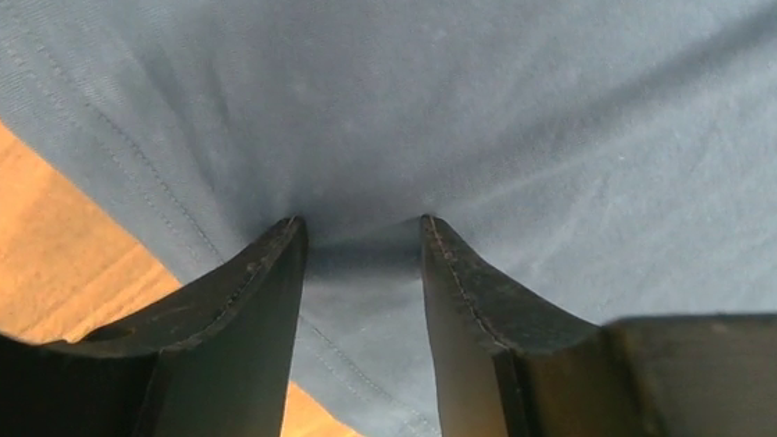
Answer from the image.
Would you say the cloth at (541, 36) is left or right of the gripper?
right
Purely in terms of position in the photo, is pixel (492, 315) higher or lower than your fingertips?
lower
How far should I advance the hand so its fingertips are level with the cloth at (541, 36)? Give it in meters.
0.022 meters
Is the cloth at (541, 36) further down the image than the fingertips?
no
